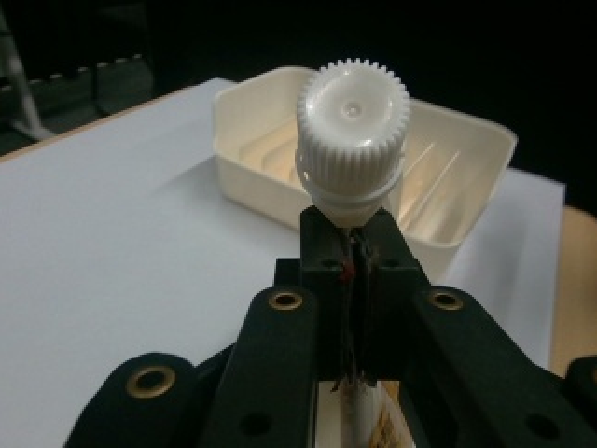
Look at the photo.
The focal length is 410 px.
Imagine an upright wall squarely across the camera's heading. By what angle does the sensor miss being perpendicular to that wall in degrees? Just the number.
52
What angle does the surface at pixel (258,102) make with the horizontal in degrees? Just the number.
79
